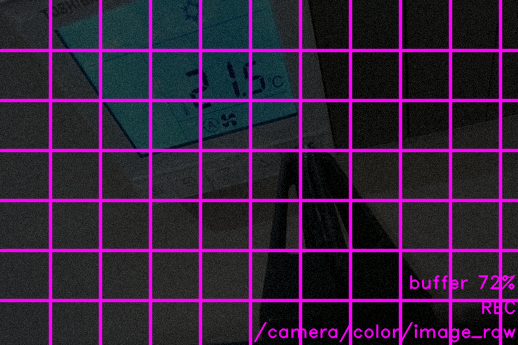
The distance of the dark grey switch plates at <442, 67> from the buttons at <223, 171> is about 3 inches.
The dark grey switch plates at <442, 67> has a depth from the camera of 4 inches.
